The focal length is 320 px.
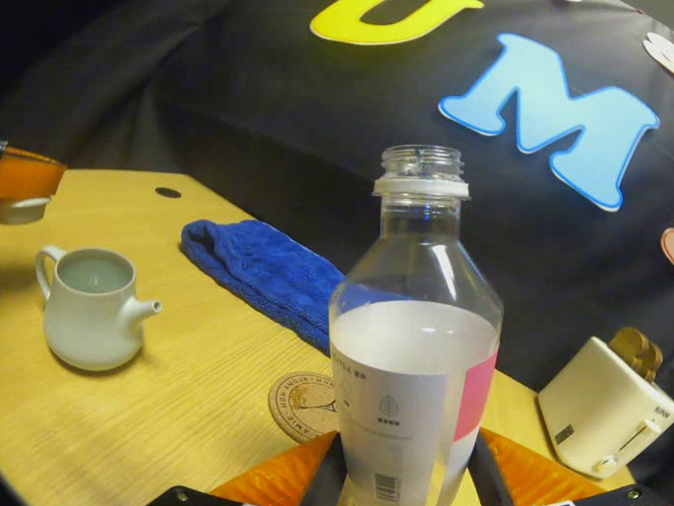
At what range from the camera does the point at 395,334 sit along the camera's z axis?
0.08 meters

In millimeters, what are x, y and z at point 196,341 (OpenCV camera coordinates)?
(-135, 85, 263)

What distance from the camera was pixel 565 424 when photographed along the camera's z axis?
0.26 meters

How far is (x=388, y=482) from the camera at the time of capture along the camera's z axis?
0.09 meters

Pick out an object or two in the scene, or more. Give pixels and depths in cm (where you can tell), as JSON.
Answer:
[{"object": "folded blue towel", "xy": [265, 273], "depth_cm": 40.0}, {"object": "uncapped water bottle", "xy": [412, 332]}, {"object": "white toaster", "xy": [604, 411], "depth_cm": 21.2}, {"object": "round coaster", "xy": [304, 406], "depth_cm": 22.4}, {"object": "white teapot", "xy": [93, 312]}, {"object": "white lid", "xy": [21, 210]}]

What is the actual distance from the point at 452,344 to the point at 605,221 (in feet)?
1.75

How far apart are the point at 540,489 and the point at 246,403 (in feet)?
0.70

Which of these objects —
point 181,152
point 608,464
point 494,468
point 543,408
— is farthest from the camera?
point 181,152

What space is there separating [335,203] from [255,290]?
0.918 ft

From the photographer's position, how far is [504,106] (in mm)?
451

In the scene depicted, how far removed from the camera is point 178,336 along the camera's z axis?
258mm

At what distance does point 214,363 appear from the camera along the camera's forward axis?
0.804 ft

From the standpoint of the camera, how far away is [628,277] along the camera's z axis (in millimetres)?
374

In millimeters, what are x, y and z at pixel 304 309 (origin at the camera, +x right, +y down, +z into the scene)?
(-39, 72, 356)

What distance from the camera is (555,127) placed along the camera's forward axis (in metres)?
0.42

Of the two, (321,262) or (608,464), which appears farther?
(321,262)

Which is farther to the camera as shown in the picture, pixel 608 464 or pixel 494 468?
pixel 608 464

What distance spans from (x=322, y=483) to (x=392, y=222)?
0.10 meters
